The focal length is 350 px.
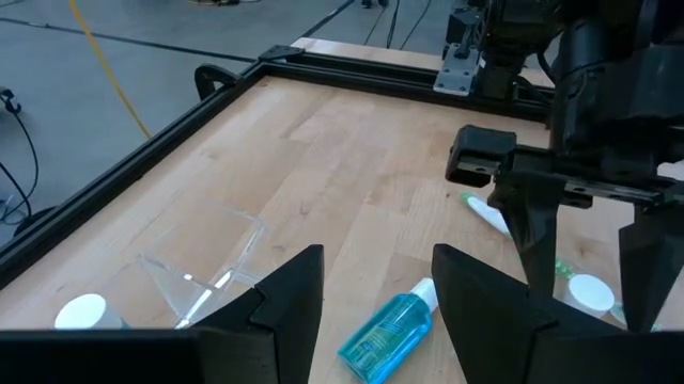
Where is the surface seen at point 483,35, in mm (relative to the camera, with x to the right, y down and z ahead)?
(174, -201, 432)

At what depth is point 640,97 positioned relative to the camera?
162 mm

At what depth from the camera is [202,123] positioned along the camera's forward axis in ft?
1.527

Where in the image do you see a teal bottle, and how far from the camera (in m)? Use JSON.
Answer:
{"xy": [387, 328], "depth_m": 0.241}

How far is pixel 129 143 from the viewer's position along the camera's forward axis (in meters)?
1.860

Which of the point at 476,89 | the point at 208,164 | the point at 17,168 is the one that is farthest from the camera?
the point at 17,168

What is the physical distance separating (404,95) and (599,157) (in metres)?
0.346

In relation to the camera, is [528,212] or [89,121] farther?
[89,121]

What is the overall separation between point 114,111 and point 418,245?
2.382m

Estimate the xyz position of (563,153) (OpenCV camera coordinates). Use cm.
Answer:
(12.7, -2.5, 20.0)

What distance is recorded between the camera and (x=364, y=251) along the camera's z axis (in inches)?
12.35

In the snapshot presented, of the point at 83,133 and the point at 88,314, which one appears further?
the point at 83,133

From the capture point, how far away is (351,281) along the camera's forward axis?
0.956ft

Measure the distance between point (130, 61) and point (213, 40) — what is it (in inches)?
26.06

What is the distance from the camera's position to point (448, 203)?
1.166ft

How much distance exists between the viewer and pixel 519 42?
1.364 ft

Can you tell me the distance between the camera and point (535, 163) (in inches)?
7.64

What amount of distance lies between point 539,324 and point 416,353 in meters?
0.209

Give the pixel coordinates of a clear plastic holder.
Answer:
(203, 261)
